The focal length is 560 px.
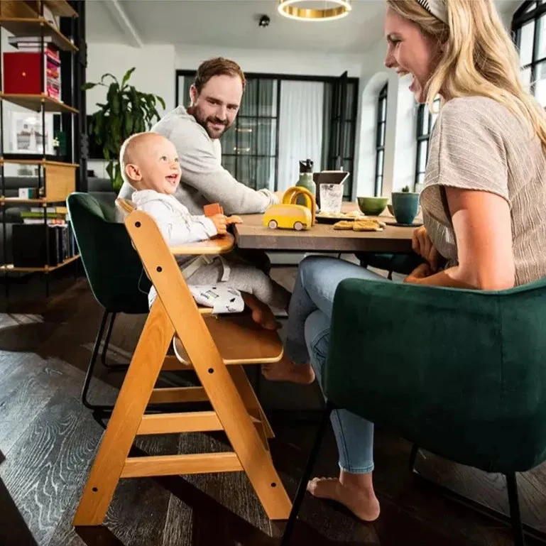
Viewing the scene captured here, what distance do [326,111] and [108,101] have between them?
143 inches

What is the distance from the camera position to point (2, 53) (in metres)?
3.93

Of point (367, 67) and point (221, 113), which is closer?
point (221, 113)

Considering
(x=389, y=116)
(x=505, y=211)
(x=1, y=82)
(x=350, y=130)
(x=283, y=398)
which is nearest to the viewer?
(x=505, y=211)

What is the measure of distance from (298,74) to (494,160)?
8.03 metres

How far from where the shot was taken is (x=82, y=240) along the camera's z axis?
193 centimetres

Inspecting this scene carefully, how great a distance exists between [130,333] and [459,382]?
255 centimetres

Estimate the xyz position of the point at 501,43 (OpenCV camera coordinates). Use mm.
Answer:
(451, -452, 1101)

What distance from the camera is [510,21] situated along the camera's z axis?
17.3 feet

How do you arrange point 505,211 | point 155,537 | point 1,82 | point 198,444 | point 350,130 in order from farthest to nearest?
point 350,130
point 1,82
point 198,444
point 155,537
point 505,211

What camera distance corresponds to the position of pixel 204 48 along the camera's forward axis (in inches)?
325

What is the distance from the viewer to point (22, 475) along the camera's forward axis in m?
1.61

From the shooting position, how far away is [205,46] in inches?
323

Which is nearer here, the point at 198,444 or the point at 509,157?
the point at 509,157

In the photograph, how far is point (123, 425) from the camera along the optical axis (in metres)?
1.34

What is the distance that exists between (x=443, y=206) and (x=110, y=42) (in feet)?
26.3

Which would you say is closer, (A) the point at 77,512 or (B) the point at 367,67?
(A) the point at 77,512

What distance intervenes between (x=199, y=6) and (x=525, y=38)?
11.5 ft

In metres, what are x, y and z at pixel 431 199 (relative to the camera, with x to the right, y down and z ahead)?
(0.30, -0.14, 1.06)

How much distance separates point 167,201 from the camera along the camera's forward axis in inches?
59.7

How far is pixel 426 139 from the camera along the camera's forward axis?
670 centimetres

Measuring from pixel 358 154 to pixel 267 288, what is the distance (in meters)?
7.34

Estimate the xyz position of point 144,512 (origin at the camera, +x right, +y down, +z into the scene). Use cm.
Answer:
(-33, 62, 144)
